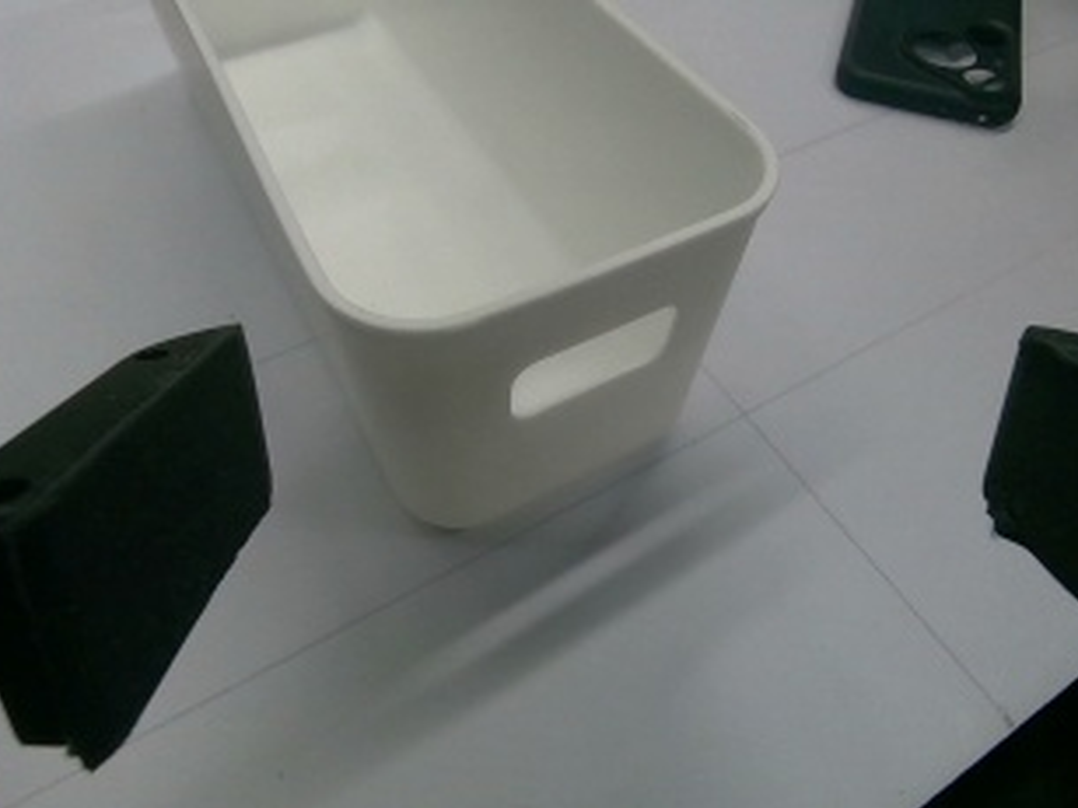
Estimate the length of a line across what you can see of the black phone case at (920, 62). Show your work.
True size ≈ 8.1 cm
Edge pixels: (841, 62), (1020, 62)
Apparent size = 1020 − 841 = 179 px
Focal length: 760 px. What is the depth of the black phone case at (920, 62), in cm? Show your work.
Depth = focal length × true size / apparent size = 760 × 8.1 / 179 = 34.4 cm
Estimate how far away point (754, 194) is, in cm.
15.2
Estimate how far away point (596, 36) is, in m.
0.196
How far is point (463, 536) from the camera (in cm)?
20.9
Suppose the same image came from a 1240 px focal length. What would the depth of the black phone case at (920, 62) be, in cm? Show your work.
Depth = focal length × true size / apparent size = 1240 × 8.1 / 179 = 56.1 cm
